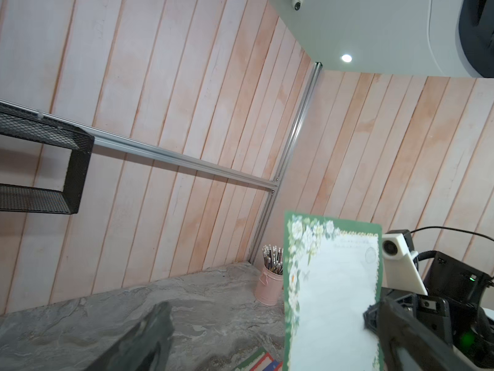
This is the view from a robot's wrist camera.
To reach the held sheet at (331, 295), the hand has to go right.
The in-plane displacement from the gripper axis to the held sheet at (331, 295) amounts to 5.5 centimetres right and 9.0 centimetres down.
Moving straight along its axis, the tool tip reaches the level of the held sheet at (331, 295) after 7.5 centimetres.
